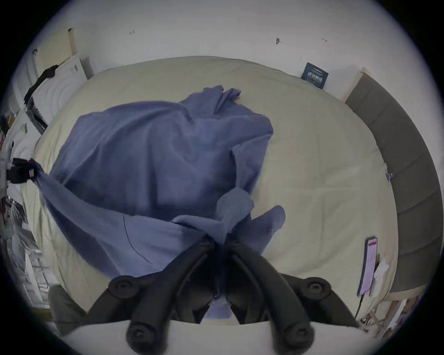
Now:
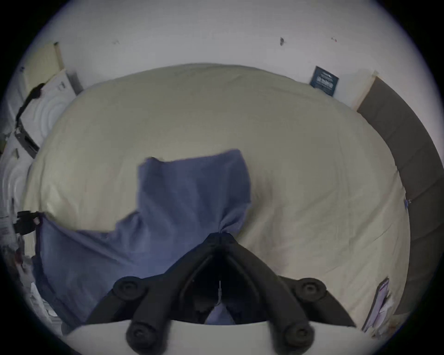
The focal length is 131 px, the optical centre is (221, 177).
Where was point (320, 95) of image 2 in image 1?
[310, 87]
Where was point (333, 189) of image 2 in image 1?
[302, 138]
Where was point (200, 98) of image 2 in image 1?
[207, 80]
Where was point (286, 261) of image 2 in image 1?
[265, 170]
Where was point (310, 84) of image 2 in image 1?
[301, 77]
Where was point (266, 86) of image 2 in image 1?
[259, 76]
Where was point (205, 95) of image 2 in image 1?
[211, 79]
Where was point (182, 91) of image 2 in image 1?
[193, 75]
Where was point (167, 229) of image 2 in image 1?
[186, 142]
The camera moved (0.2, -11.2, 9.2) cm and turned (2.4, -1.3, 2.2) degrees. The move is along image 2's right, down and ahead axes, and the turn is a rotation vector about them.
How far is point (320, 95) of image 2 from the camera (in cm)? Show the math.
Same point in image 1: (310, 87)
Lens distortion: too large to triangulate
Depth ≈ 40.3 cm
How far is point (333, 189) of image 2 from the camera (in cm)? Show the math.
Same point in image 1: (302, 138)
Lens distortion: too large to triangulate
Depth ≈ 17.7 cm
